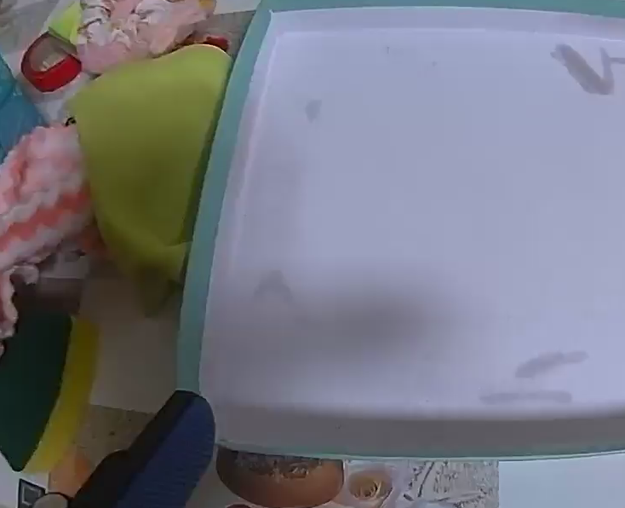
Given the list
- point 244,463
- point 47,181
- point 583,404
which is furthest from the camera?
point 47,181

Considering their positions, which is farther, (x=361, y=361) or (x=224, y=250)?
(x=224, y=250)

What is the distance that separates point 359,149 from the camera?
9.80 inches

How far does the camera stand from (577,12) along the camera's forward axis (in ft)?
0.809

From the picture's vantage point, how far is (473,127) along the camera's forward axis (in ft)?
0.798

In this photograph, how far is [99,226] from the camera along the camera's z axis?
208mm

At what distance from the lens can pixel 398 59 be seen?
0.882 feet

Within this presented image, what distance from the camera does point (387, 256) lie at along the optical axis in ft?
0.737

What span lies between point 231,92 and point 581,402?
21.2 centimetres

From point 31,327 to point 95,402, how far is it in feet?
0.153

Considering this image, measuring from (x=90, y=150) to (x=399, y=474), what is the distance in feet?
0.607

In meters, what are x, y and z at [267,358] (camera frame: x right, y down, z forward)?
(-0.020, 0.043, 0.217)

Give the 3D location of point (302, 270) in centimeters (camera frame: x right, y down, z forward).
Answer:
(-0.4, 0.7, 23.0)

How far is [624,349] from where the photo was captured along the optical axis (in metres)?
0.187

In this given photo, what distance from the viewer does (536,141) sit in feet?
0.766

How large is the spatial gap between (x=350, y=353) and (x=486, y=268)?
0.068 metres

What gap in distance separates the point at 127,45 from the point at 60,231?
11.4cm

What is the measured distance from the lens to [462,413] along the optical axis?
0.633 feet

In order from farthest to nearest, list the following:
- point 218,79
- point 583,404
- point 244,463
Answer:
point 218,79 > point 244,463 > point 583,404

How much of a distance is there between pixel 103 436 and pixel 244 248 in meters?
0.112

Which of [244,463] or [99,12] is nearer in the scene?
[244,463]

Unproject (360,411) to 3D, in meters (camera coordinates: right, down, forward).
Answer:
(0.018, 0.063, 0.202)

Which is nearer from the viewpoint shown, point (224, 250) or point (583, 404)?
point (583, 404)
